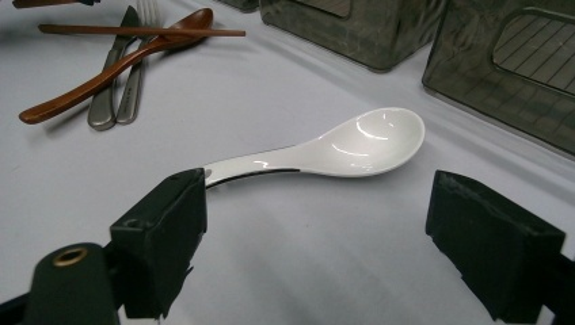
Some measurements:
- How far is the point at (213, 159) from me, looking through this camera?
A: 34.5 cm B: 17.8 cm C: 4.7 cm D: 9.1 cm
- B
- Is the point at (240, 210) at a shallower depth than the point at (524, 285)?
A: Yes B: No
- B
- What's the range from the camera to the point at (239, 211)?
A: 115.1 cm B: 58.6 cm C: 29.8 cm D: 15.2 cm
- D
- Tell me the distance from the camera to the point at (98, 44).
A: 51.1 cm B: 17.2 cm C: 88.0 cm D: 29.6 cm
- D
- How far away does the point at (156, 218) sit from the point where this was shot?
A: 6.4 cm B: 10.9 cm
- A
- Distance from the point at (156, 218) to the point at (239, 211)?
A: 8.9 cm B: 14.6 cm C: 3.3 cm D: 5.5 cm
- A
